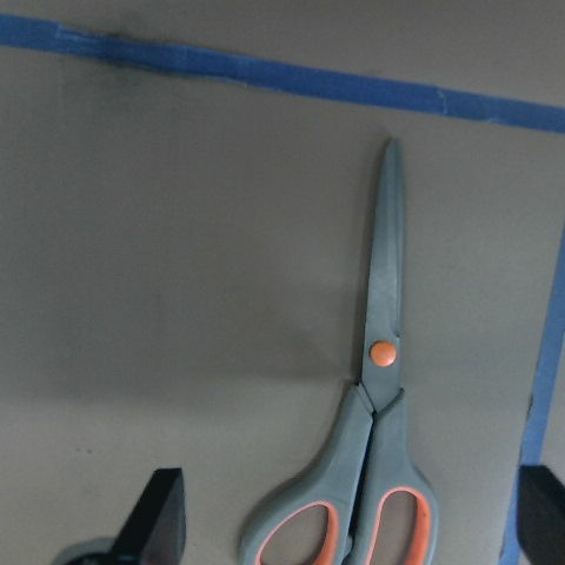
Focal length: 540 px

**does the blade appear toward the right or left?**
Right.

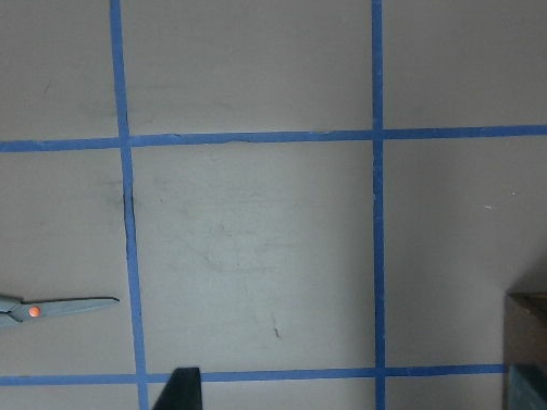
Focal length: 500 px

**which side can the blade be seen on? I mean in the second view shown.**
Left.

